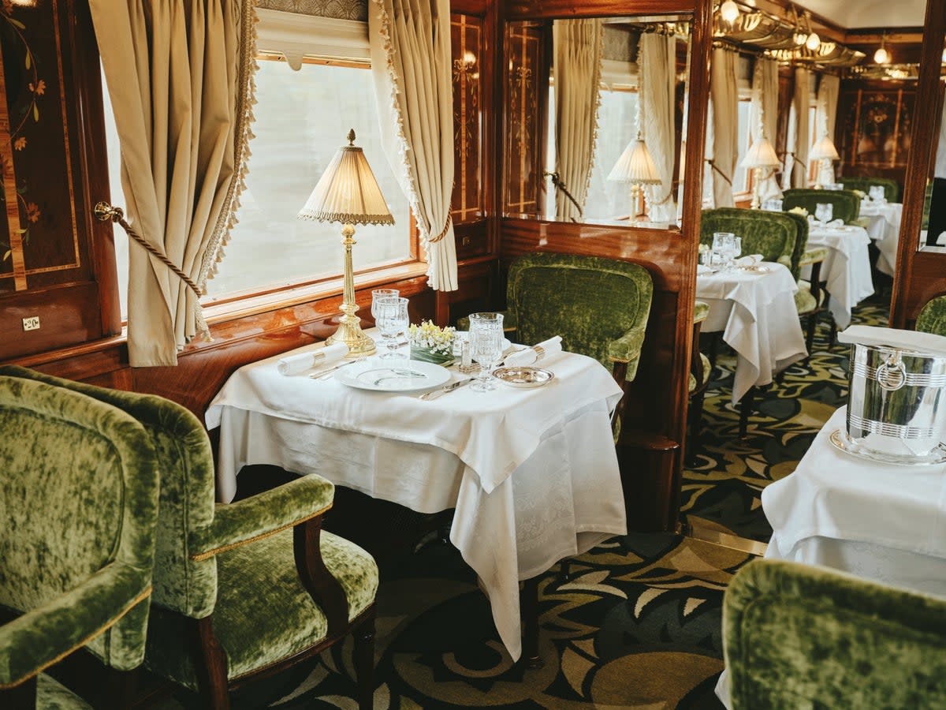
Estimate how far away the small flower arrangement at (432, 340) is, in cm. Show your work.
Edge pixels: (408, 337), (455, 337)
Actual size ~ 13.9 cm
Size in pixels = 455 - 408 = 47 px
Focal length ~ 890 px
Depth = focal length * actual size / size in pixels = 890 * 13.9 / 47 = 263.2 cm
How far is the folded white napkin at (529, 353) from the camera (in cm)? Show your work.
Edge pixels: (503, 364), (562, 340)
Actual size ~ 19.3 cm
Size in pixels = sqrt((562 - 503)**2 + (364 - 340)**2) = 64 px
Depth = focal length * actual size / size in pixels = 890 * 19.3 / 64 = 268.4 cm
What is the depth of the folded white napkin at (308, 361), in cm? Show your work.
Edge pixels: (277, 370), (348, 350)
Actual size ~ 21.4 cm
Size in pixels = sqrt((348 - 277)**2 + (370 - 350)**2) = 74 px
Depth = focal length * actual size / size in pixels = 890 * 21.4 / 74 = 257.4 cm
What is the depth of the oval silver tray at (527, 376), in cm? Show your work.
Edge pixels: (493, 375), (554, 376)
Actual size ~ 17.3 cm
Size in pixels = sqrt((554 - 493)**2 + (376 - 375)**2) = 61 px
Depth = focal length * actual size / size in pixels = 890 * 17.3 / 61 = 252.4 cm
